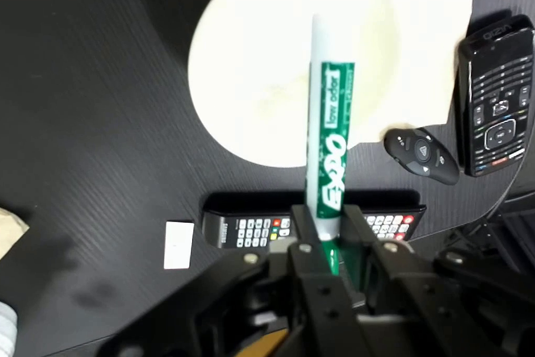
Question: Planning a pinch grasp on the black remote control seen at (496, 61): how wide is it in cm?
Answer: 5.8

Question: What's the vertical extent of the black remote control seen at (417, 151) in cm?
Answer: 2.7

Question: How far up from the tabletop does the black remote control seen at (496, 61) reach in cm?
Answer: 1.8

